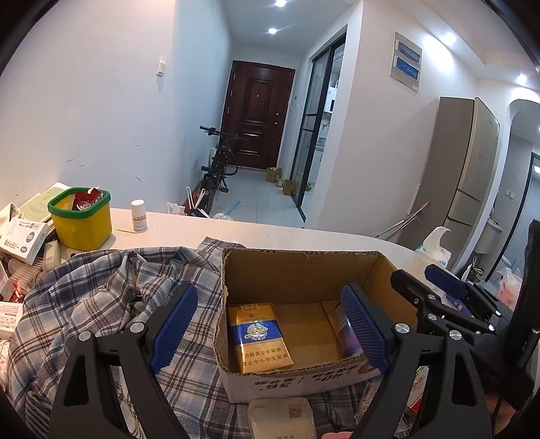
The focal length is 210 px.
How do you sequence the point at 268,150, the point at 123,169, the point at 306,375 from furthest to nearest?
the point at 268,150
the point at 123,169
the point at 306,375

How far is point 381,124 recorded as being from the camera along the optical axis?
4.288 feet

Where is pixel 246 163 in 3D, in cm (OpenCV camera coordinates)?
(-46.1, -127.8, 399.3)

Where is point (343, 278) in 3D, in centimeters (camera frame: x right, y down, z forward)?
(9.7, 6.7, 25.7)

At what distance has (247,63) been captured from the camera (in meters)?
3.00

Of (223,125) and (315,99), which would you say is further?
(223,125)

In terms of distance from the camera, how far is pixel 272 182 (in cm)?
346.4

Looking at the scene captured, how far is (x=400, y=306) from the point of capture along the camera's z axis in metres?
0.20

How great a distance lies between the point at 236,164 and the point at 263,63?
2107 millimetres

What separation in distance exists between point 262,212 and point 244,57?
10.164ft

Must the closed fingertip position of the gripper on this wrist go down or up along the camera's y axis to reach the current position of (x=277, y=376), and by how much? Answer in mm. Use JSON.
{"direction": "down", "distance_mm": 66}

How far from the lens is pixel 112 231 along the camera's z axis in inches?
13.75

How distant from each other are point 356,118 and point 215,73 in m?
1.98

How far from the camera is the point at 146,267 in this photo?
23.5 cm

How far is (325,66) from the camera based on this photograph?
188.5 centimetres

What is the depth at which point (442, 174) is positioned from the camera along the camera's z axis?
1.27m

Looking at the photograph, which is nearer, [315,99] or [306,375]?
[306,375]

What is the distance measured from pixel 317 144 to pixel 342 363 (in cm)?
258.3

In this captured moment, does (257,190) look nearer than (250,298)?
No

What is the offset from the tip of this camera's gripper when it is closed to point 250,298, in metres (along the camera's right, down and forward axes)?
(-0.024, 0.053, 0.118)

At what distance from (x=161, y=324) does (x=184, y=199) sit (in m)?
2.19

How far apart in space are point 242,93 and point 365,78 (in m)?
2.88

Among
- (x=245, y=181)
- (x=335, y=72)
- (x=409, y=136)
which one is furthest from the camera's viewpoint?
(x=245, y=181)

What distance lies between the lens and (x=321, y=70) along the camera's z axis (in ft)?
6.79

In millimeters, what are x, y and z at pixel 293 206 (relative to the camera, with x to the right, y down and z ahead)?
(317, -288, 2708)

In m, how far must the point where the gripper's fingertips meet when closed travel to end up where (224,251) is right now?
0.09

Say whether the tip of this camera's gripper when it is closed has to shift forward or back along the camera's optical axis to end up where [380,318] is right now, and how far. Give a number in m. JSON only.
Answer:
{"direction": "back", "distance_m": 0.053}
